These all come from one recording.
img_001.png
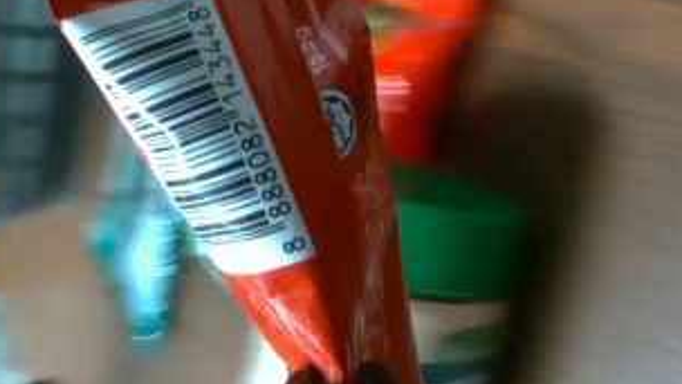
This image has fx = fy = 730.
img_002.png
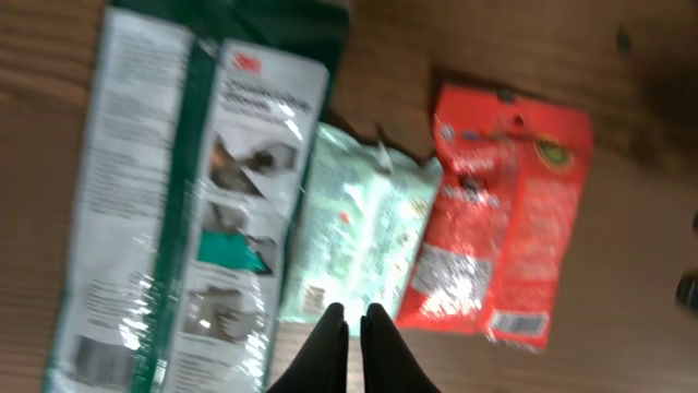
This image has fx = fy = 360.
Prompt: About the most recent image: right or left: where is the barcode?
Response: left

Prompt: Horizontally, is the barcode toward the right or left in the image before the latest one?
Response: left

